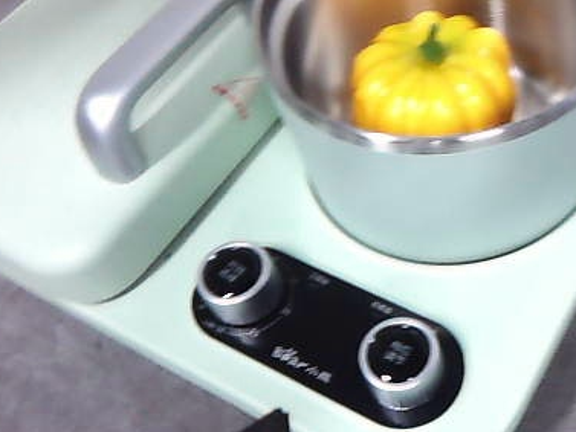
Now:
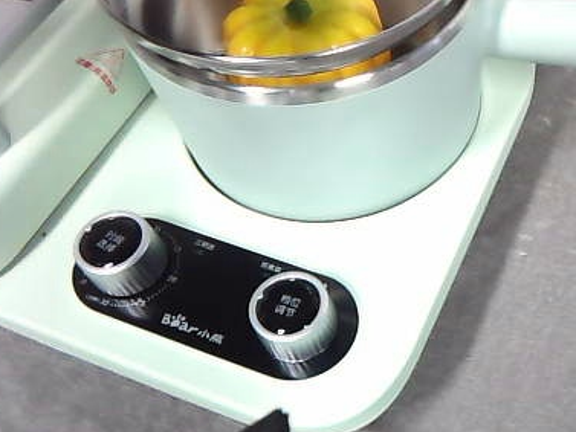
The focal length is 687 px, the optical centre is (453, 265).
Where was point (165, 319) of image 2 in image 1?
[276, 352]
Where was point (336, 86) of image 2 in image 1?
[465, 139]
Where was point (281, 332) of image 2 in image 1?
[389, 378]
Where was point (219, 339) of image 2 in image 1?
[326, 378]
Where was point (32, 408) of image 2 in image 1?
[141, 419]
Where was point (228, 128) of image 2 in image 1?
[355, 171]
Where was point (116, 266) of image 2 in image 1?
[236, 297]
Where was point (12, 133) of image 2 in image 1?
[149, 157]
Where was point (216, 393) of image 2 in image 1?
out of view
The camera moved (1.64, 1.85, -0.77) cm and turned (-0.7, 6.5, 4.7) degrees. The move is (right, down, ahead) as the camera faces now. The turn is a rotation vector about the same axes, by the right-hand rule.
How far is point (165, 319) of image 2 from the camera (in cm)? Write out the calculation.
In image 1: (276, 352)
Lens distortion: small
Without the rotation = (276, 352) rotated by (0.7, -6.5, -4.7) degrees = (198, 364)
Parallax in y = 364 − 319 = 45 px
Pixels from centre = 364 − 265 = 99 px
Depth = (focal length × move down − pixels from centre × move ahead) / parallax = (687 × 1.85 − 99 × (-0.77)) / 45 = (1270.95 − (-76.23)) / 45 = 1347.18 / 45 = 29.9 cm
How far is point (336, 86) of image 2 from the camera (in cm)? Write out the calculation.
In image 1: (465, 139)
Lens distortion: small
Without the rotation = (465, 139) rotated by (0.7, -6.5, -4.7) degrees = (376, 132)
Parallax in y = 132 − 86 = 46 px
Pixels from centre = 132 − 265 = -133 px
Depth = (focal length × move down − pixels from centre × move ahead) / parallax = (687 × 1.85 − (-133) × (-0.77)) / 46 = (1270.95 − 102.41) / 46 = 1168.54 / 46 = 25.4 cm
